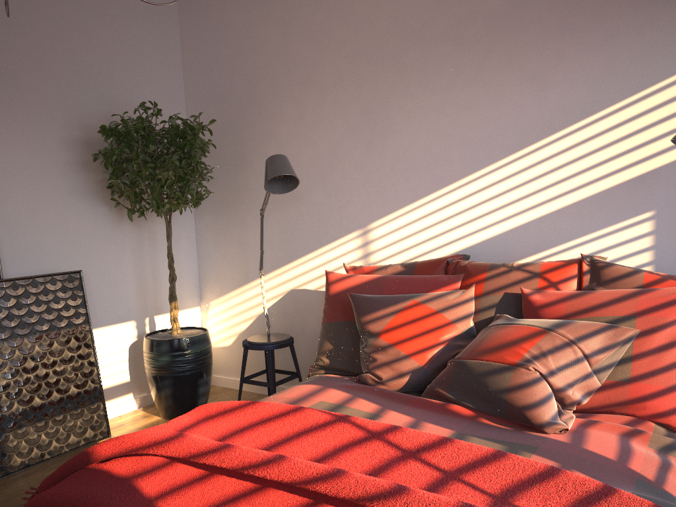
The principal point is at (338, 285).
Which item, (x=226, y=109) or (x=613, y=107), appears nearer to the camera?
(x=613, y=107)

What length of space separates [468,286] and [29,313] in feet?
7.79

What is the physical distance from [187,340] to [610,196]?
2.55 metres

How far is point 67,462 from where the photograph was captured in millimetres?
2042

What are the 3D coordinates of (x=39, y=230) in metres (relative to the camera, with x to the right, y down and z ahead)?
(-1.76, -0.32, 3.44)

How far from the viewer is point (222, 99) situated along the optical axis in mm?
4112

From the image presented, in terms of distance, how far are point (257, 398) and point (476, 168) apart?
7.17 feet

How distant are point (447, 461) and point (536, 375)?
0.63 m

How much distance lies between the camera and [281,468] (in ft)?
4.96

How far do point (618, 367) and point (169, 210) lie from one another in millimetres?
2733

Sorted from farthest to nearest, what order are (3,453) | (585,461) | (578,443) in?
(3,453) > (578,443) > (585,461)

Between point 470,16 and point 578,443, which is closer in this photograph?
point 578,443

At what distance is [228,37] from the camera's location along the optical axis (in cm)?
401

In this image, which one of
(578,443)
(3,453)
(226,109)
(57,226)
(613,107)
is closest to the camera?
(578,443)

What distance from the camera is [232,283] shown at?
4290 mm

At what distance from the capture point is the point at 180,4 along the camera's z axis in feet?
13.8

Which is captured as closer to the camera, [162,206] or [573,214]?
[573,214]

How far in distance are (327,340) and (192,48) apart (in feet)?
8.39

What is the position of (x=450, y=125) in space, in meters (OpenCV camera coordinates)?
(0.62, -0.88, 3.21)

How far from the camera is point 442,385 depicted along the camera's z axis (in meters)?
2.32

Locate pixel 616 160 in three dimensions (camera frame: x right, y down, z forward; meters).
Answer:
(1.32, -0.60, 2.78)

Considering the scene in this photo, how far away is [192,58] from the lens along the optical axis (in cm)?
422

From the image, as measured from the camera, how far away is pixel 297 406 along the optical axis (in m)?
1.98
